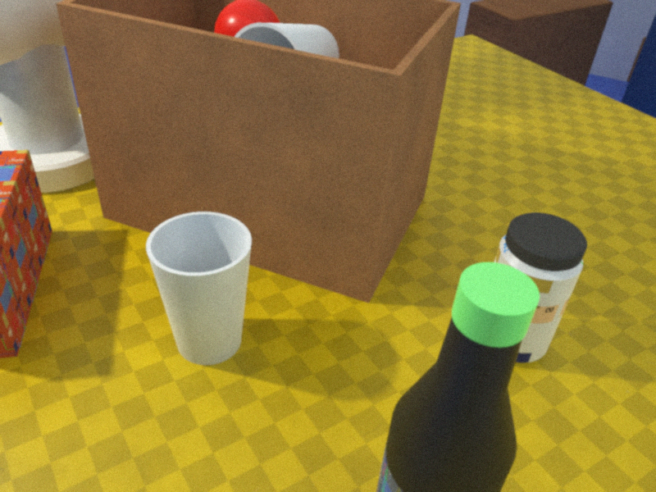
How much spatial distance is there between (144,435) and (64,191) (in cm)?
34.8

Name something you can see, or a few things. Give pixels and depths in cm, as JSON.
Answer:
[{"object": "bottle", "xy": [464, 393], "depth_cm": 24.3}, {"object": "cup", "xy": [202, 296], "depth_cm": 42.1}]

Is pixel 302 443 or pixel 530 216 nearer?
pixel 302 443

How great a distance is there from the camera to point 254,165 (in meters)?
0.508

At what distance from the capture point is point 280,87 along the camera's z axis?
45.4 cm

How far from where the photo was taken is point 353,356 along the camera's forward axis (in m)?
0.497

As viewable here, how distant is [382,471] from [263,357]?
20.4cm

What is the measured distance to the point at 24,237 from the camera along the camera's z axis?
0.514 metres

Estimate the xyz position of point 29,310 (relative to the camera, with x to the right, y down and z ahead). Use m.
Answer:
(-0.260, 0.056, 0.515)

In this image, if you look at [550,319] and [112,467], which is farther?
[550,319]

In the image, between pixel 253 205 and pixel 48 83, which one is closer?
pixel 253 205

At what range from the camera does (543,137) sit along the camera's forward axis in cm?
83.3

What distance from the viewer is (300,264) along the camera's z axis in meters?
0.554

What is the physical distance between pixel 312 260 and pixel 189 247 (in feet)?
0.397

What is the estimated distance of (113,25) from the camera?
1.579 ft

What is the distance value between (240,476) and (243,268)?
14.4cm

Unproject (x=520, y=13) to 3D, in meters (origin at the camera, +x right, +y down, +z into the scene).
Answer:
(0.695, -0.841, 2.134)

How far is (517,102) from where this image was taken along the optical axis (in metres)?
0.920
